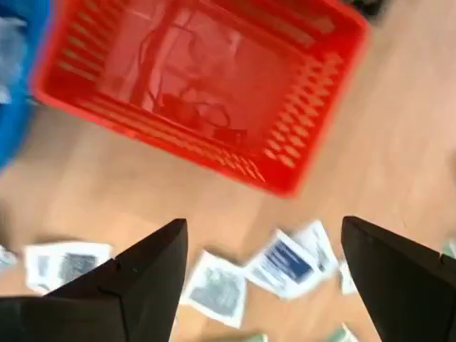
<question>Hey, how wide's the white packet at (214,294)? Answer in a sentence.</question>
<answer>Width-wise, the white packet at (214,294) comes in at 4.9 centimetres.</answer>
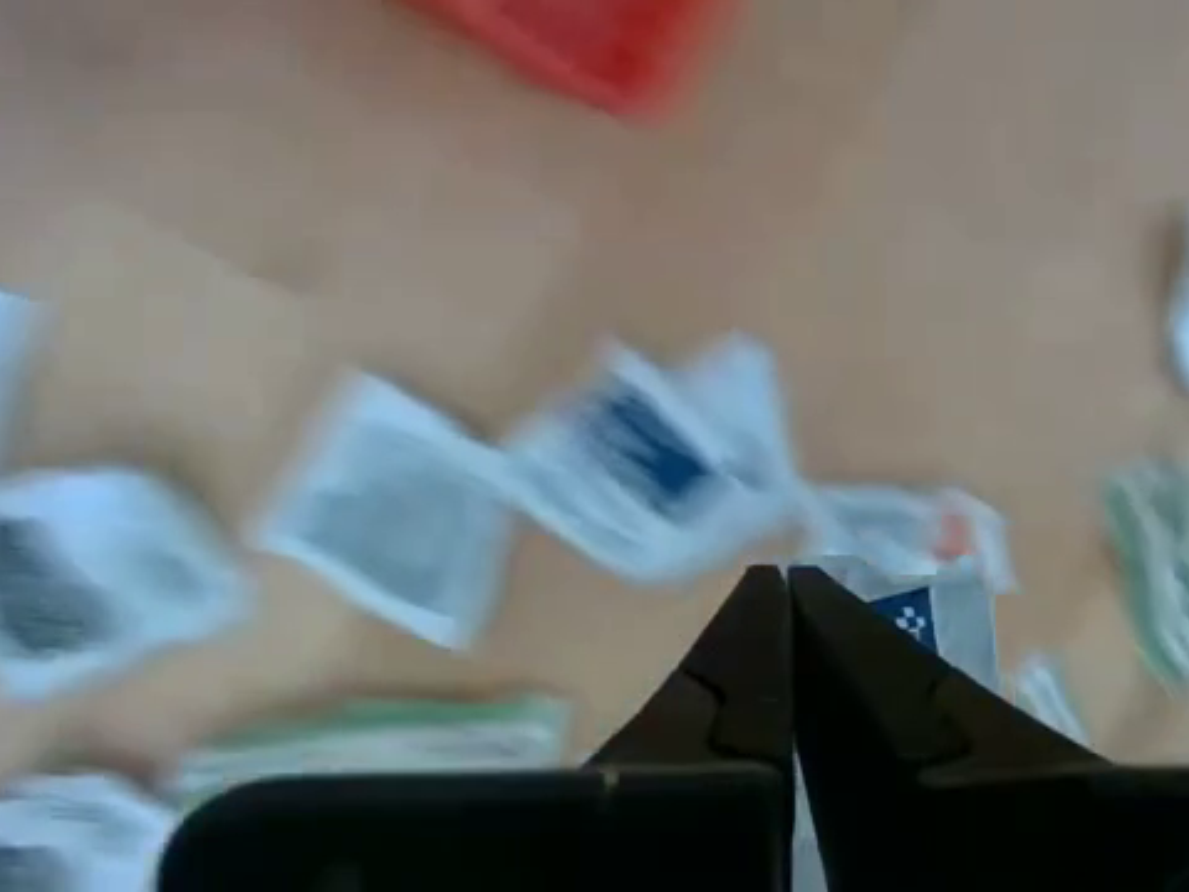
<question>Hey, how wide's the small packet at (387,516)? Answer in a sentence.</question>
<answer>Width-wise, the small packet at (387,516) comes in at 5.3 centimetres.</answer>
